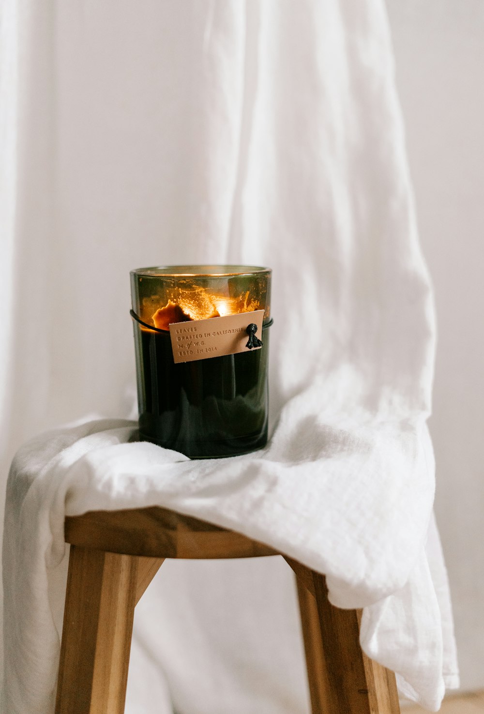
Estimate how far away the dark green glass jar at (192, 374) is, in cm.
52.5
